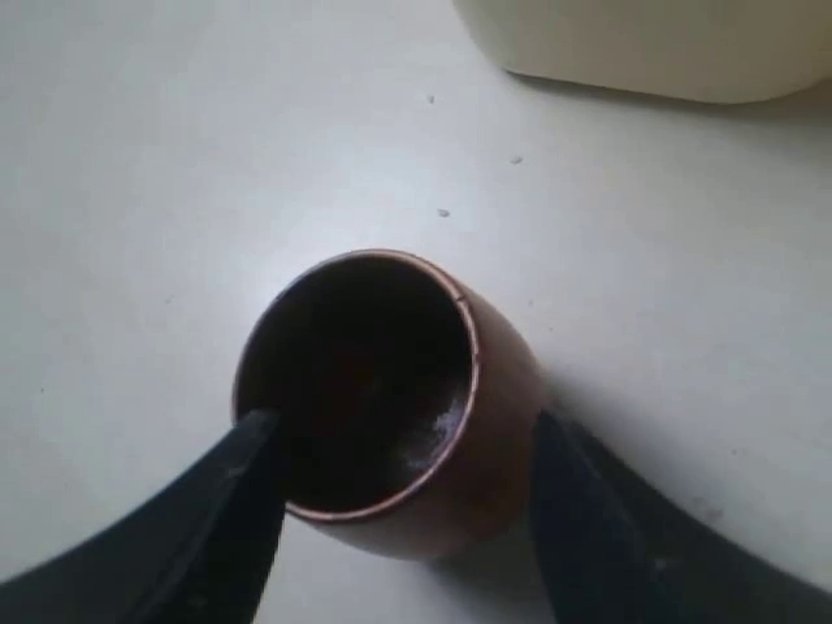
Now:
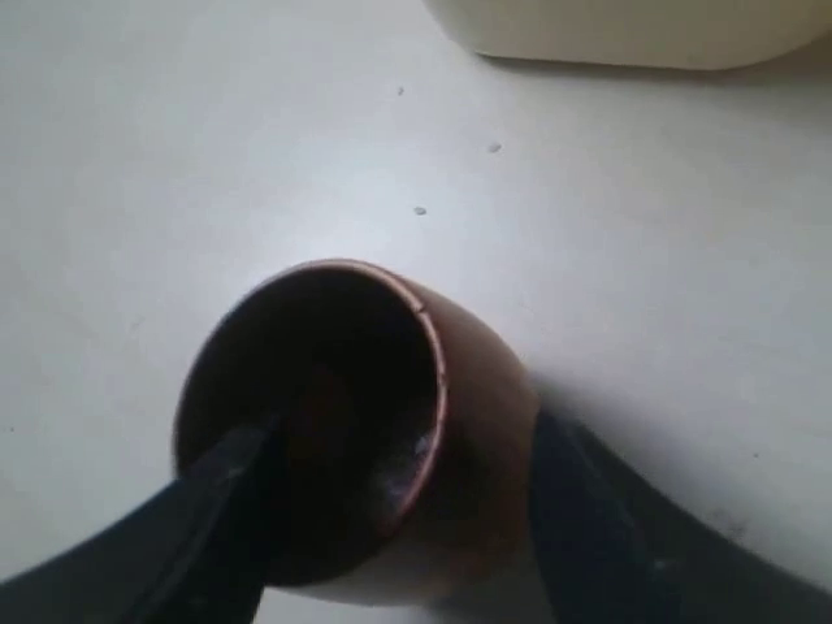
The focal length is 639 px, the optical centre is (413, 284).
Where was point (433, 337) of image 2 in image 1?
[469, 323]
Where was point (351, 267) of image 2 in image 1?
[399, 257]
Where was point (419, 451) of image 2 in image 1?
[436, 429]
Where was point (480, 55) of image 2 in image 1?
[508, 71]
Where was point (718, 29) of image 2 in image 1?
[730, 71]
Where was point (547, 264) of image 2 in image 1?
[559, 270]
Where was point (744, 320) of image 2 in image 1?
[733, 333]
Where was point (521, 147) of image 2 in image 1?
[542, 161]
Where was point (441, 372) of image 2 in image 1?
[475, 352]
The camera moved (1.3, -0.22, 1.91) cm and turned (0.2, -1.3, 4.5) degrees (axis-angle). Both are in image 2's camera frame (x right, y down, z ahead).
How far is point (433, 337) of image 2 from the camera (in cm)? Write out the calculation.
Same point in image 1: (469, 323)
Lens distortion: small
With the camera's turn undone = (469, 323) rotated by (-0.2, 1.3, -4.5) degrees = (487, 320)
Shift in x = 487 - 433 = 54 px
Pixels from centre = 487 - 413 = 74 px
Depth = (focal length × move right - pixels from centre × move ahead) / shift = (639 × 1.3 - 74 × 1.91) / 54 = (830.7 - 141.34) / 54 = 689.36 / 54 = 12.8 cm
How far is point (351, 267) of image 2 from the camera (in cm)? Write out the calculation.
Same point in image 1: (399, 257)
Lens distortion: small
With the camera's turn undone = (399, 257) rotated by (-0.2, 1.3, -4.5) degrees = (412, 260)
Shift in x = 412 - 351 = 61 px
Pixels from centre = 412 - 413 = -1 px
Depth = (focal length × move right - pixels from centre × move ahead) / shift = (639 × 1.3 - (-1) × 1.91) / 61 = (830.7 - (-1.91)) / 61 = 832.61 / 61 = 13.6 cm
